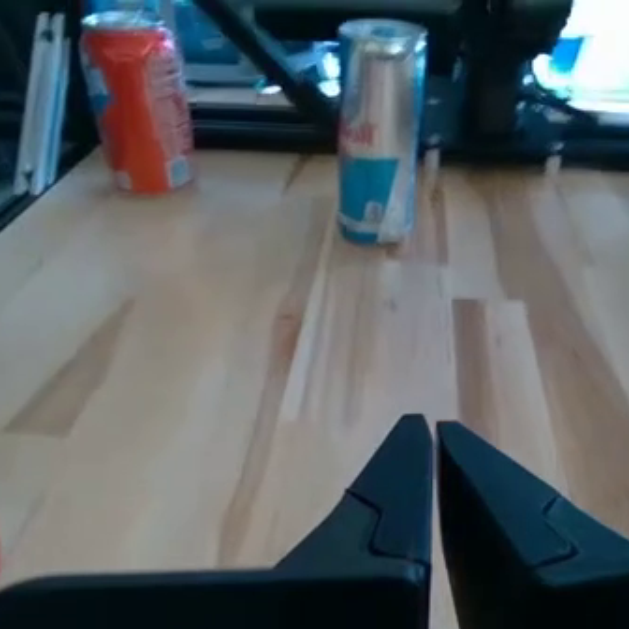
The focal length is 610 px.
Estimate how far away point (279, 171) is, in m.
0.523
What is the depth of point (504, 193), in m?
0.506
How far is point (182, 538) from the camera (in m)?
0.240
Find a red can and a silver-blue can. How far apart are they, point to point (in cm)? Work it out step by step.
Red can: at (133, 58), depth ~ 40.5 cm
Silver-blue can: at (382, 43), depth ~ 34.9 cm
Offset across the image ~ 16.9 cm
Depth offset = 40.5 - 34.9 = 5.6 cm
Straight-line distance = sqrt(offset across the image**2 + depth offset**2) = sqrt(16.9**2 + 5.6**2) = 17.8 cm
